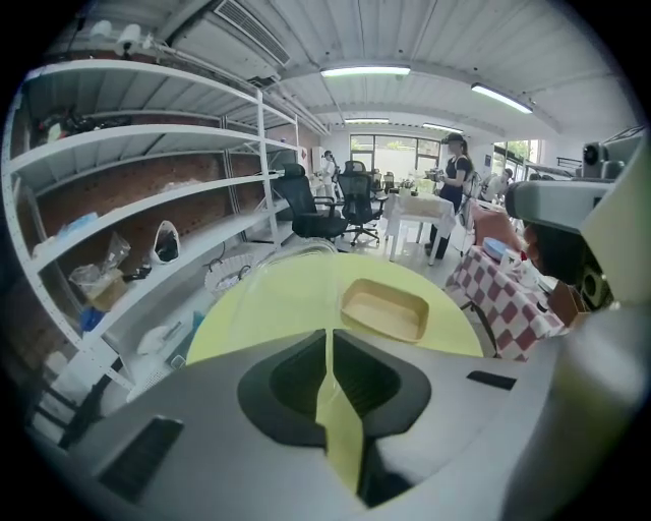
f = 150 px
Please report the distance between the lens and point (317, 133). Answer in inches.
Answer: roughly 183.3 inches
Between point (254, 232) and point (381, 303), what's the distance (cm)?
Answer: roughly 253.2 centimetres
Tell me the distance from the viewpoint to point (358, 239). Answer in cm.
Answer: roughly 254.2 centimetres
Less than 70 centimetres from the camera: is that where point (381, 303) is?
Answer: yes
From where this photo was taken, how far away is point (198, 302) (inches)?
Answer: roughly 42.0 inches
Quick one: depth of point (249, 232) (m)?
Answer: roughly 2.297 metres
